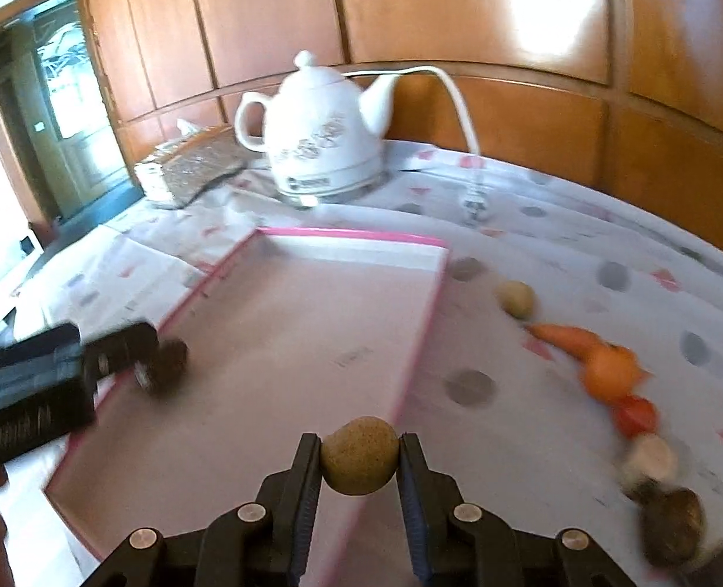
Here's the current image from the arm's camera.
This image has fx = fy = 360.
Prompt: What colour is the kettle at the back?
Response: White

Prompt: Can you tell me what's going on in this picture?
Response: A black gripper holds a small round tan item near a pink-edged tray on a cloth-covered table, with a kettle at the back and small produce-like items, including a carrot, on the right.

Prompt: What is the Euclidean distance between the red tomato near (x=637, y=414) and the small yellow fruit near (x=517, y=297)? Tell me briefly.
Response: Somewhere around 119 mm.

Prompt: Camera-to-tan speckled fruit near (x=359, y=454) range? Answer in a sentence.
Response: It's roughly 100 mm from the lens.

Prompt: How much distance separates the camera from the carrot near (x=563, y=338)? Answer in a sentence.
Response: That's 220 mm.

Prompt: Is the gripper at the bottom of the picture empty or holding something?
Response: Holding something

